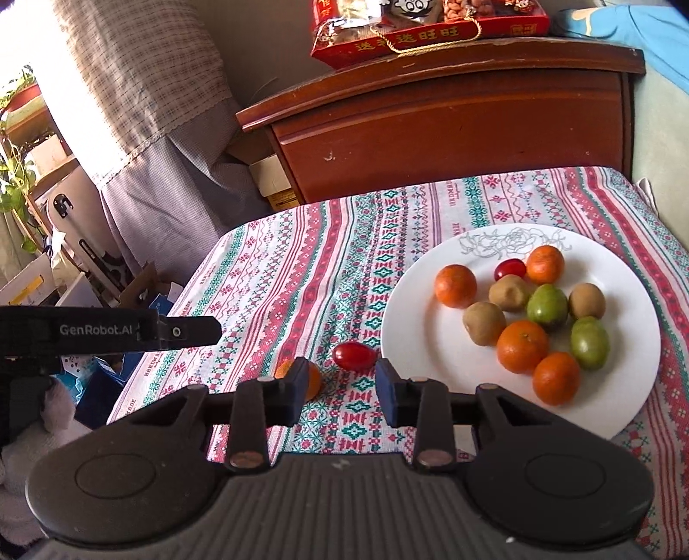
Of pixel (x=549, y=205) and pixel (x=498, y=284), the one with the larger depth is pixel (x=549, y=205).
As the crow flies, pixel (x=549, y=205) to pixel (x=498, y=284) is 15 cm.
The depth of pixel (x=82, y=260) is 62 cm.
